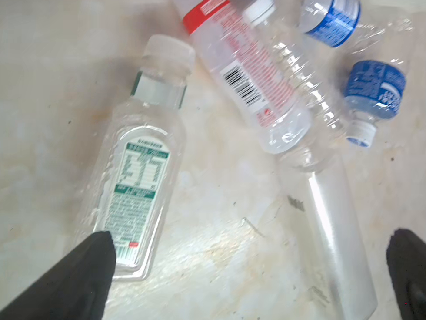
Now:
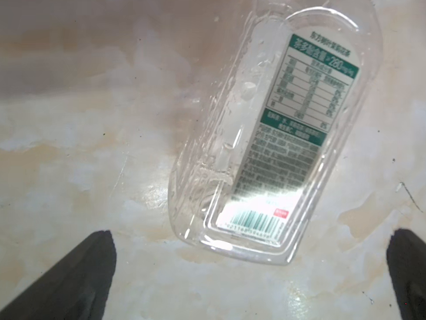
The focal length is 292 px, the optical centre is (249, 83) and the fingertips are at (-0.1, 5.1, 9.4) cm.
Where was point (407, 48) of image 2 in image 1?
[226, 129]
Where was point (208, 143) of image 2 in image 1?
[87, 215]
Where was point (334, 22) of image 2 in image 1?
[150, 132]
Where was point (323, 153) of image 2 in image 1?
[155, 203]
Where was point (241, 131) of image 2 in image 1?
[103, 200]
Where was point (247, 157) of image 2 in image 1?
[108, 214]
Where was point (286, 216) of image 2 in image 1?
[137, 245]
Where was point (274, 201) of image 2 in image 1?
[128, 237]
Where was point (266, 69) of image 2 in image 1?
[114, 163]
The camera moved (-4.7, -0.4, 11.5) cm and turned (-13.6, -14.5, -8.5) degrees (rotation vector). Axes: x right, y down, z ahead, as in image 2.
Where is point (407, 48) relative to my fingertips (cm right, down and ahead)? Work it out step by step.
Match in image 1: (226, 129)
Lens distortion: small
Corrected for the turn = (226, 129) rotated by (13.6, 14.5, 8.5) degrees = (299, 61)
Shift in x = 299 - 407 = -108 px
Pixels from centre = 299 - 249 = 50 px
Depth = (focal length · move right - pixels from centre · move ahead) / shift = (292 · (-4.7) - 50 · 11.5) / (-108) = (-1372.4 - 575) / (-108) = -1947.4 / (-108) = 18.0 cm
Right of the camera ≈ 9.8 cm
Down from the camera ≈ -2.0 cm
From the fingertips = (right, down, depth) - fingertips = (9.8, -2.0, 18.0) - (-0.1, 5.1, 9.4) = (9.9, -7.1, 8.6) cm
Would closing now pinch that exact spot? no
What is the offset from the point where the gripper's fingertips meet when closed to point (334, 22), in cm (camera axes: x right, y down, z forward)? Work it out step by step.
Match in image 1: (150, 132)
Lens distortion: small
Corrected for the turn = (150, 132) rotated by (13.6, 14.5, 8.5) degrees = (227, 52)
Shift in x = 227 - 334 = -107 px
Pixels from centre = 227 - 249 = -22 px
Depth = (focal length · move right - pixels from centre · move ahead) / shift = (292 · (-4.7) - (-22) · 11.5) / (-107) = (-1372.4 - (-253)) / (-107) = -1119.4 / (-107) = 10.5 cm
Right of the camera ≈ 3.1 cm
Down from the camera ≈ -2.0 cm
From the fingertips = (right, down, depth) - fingertips = (3.1, -2.0, 10.5) - (-0.1, 5.1, 9.4) = (3.2, -7.1, 1.1) cm
Would closing now pinch that exact spot? no
